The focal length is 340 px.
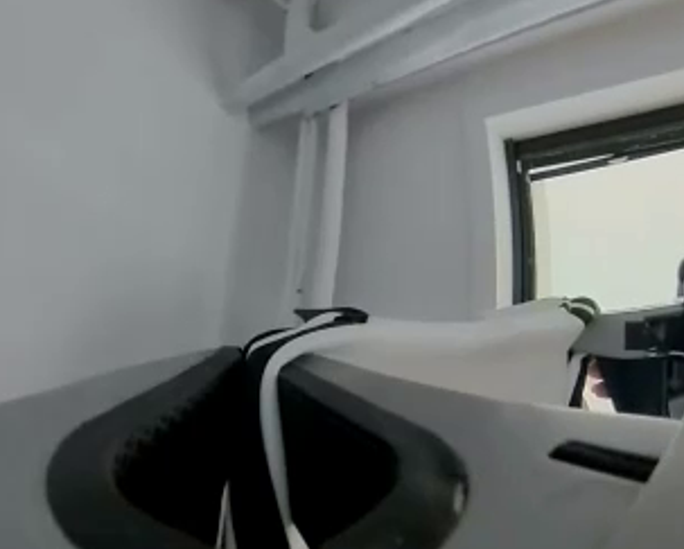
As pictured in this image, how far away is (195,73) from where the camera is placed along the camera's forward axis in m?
1.467

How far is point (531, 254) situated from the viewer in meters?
1.503

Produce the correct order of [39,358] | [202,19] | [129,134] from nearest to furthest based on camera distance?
1. [39,358]
2. [129,134]
3. [202,19]

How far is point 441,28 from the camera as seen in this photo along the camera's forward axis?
3.525 ft

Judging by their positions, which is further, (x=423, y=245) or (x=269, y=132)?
(x=269, y=132)

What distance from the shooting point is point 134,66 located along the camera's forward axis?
1.195 m

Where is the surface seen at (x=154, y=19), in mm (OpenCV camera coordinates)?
(-914, -1299, 1234)

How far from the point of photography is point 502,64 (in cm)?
129.6

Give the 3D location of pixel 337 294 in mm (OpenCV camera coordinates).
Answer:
(-20, 97, 1681)

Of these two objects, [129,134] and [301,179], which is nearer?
[129,134]

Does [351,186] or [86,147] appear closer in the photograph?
[86,147]

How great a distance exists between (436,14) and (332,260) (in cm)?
109.1

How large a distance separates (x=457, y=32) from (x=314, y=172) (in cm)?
88.9

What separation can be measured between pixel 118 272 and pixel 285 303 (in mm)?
776

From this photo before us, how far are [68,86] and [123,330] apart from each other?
1.118 m

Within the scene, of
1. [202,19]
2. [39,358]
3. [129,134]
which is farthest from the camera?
[202,19]

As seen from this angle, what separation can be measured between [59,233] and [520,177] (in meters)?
2.004

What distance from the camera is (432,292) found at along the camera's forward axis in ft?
4.712

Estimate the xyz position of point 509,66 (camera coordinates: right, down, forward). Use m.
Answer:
(0.766, -0.822, 1.282)

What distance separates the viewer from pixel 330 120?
156.4 centimetres

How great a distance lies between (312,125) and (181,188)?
756 mm

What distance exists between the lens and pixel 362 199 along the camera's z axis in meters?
1.655

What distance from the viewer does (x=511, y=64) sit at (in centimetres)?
127.6
